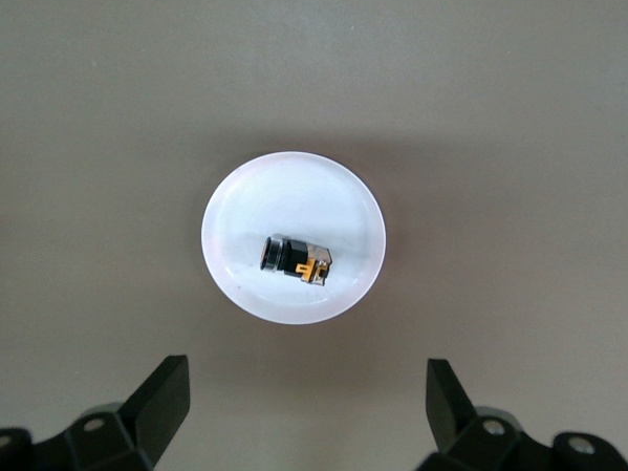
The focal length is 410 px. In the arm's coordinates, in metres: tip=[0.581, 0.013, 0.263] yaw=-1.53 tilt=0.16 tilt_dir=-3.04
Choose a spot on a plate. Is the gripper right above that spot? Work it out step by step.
Plate: pixel (304, 197)
Where the gripper would land: (322, 208)
Offset right in the image ≈ -0.018 m
Offset up in the image ≈ 0.012 m
Image right, in the arm's axes = (cos(yaw), sin(yaw)) = (cos(-1.53), sin(-1.53)) = (0.041, -0.999)
Image up, in the arm's axes = (-sin(yaw), cos(yaw)) = (0.999, 0.041)
Move = offset right × image right + offset up × image up = -0.018 × (0.041, -0.999) + 0.012 × (0.999, 0.041) = (0.011, 0.018) m
New position = tip + move = (0.581, 0.013) + (0.011, 0.018) = (0.592, 0.031) m
Distance to move = √(0.011² + 0.018²) = 0.021 m
Lined up (within 0.02 m)? 0.021 ≥ 0.02, so no
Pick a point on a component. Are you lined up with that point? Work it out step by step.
Component: pixel (304, 260)
Where the gripper would land: (322, 208)
Offset right in the image ≈ -0.018 m
Offset up in the image ≈ -0.043 m
Image right, in the arm's axes = (cos(yaw), sin(yaw)) = (cos(-1.53), sin(-1.53)) = (0.041, -0.999)
Image up, in the arm's axes = (-sin(yaw), cos(yaw)) = (0.999, 0.041)
Move = offset right × image right + offset up × image up = -0.018 × (0.041, -0.999) + (-0.043) × (0.999, 0.041) = (-0.044, 0.016) m
New position = tip + move = (0.581, 0.013) + (-0.044, 0.016) = (0.537, 0.029) m
Distance to move = √((-0.044)² + 0.016²) = 0.047 m
Lined up (within 0.02 m)? 0.047 ≥ 0.02, so no
